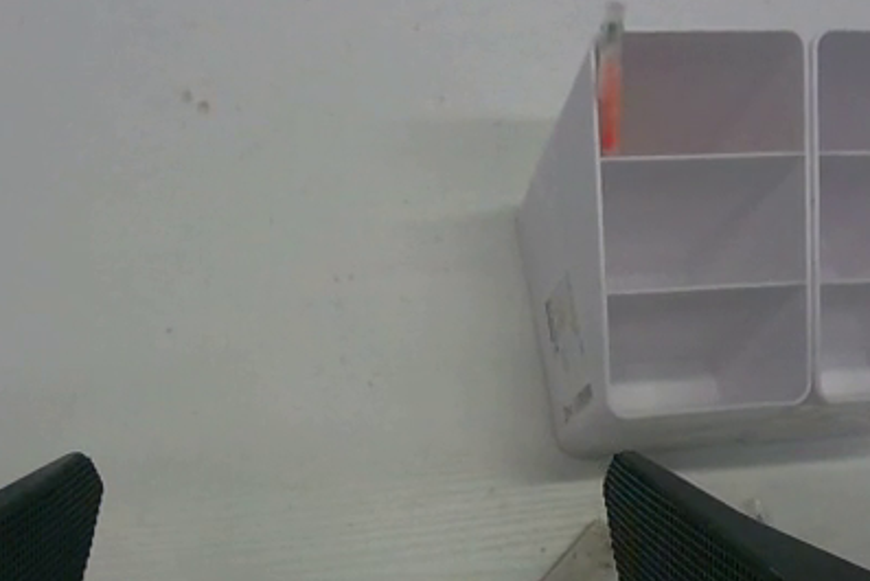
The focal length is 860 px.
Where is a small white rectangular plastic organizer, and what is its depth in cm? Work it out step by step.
Position in the image: (776, 261)
Endpoints: (759, 31), (759, 437)
Size in pixels = 437 - 31 = 406 px
Physical size ≈ 18.1 cm
Distance = focal length * physical size / size in pixels = 860 * 18.1 / 406 = 38.3 cm
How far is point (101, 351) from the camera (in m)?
0.411
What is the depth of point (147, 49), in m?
0.473
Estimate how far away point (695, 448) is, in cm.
43.0
